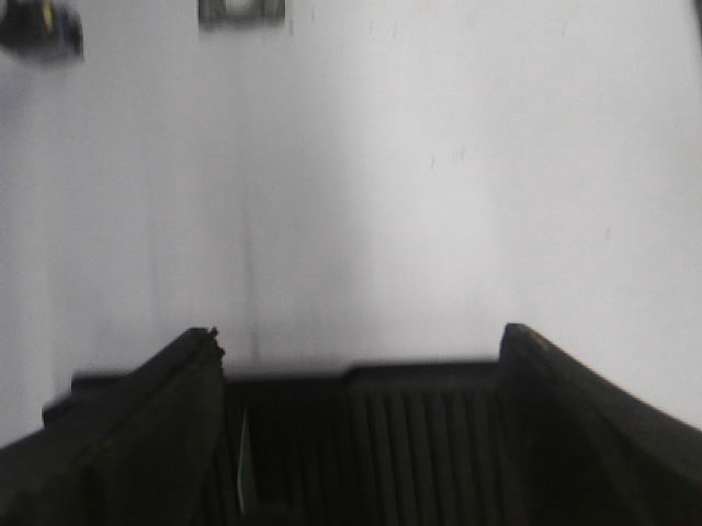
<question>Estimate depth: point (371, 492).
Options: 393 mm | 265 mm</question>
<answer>265 mm</answer>
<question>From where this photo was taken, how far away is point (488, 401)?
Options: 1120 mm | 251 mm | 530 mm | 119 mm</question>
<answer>251 mm</answer>
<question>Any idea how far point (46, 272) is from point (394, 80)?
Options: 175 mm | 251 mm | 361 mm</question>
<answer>251 mm</answer>
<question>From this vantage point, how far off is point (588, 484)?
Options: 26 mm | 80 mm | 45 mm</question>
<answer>80 mm</answer>
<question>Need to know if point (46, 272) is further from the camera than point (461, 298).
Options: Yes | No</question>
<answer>Yes</answer>
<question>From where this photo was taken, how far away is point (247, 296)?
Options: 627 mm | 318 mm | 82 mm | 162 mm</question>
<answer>318 mm</answer>
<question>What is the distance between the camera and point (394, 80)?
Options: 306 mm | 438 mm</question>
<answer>306 mm</answer>
